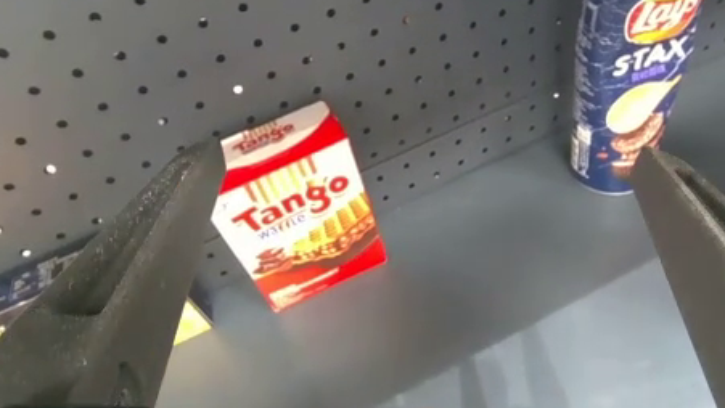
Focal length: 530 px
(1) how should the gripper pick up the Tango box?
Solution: Grip it gently across its sides so the thin carton doesn't get crushed.
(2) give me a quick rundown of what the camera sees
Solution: A dark grey shelf with a perforated back panel, seen between two dark gripper fingers. A Tango waffle box leans near the middle and a Lay's Stax can stands at the upper right. Part of another package shows at the left behind a finger.
(3) What's the depth of pixel x=335, y=34 in this frame? (Unit: mm)
Solution: Around 349 mm.
(4) Which sits in front relative to the camera, pixel x=720, y=68 or pixel x=397, y=7?
Solution: The closer one is pixel x=397, y=7.
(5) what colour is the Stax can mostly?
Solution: dark blue
(6) Say the depth of the back can seen at x=643, y=48. (Unit: mm)
Solution: 336 mm from the camera.
(7) How far into the scene is the red wafer box seen at x=301, y=204, counting from the camera? (Unit: mm)
Solution: It's 358 mm away.
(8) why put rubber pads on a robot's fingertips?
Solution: Rubber adds friction and a bit of give, so objects slip less and are less likely to get damaged.
